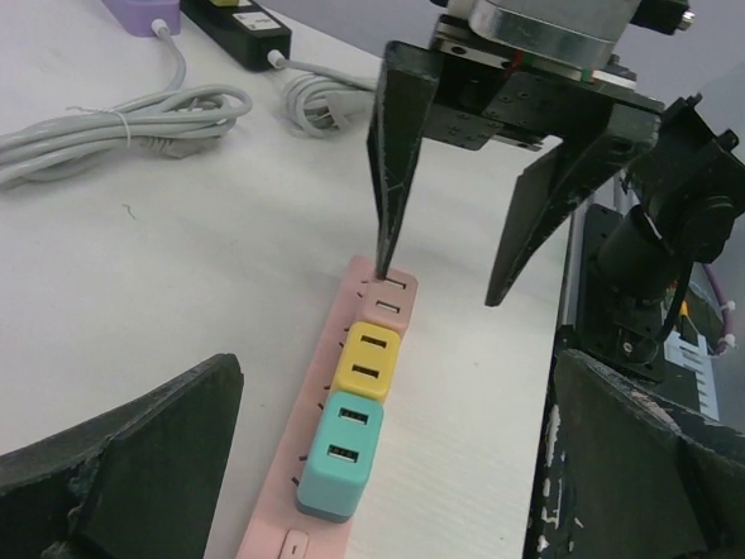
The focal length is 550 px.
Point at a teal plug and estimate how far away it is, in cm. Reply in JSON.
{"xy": [335, 476], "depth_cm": 21.3}
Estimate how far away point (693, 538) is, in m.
0.079
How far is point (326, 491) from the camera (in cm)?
22.1
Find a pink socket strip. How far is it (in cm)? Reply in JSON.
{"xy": [295, 543], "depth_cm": 23.3}
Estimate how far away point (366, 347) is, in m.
0.258
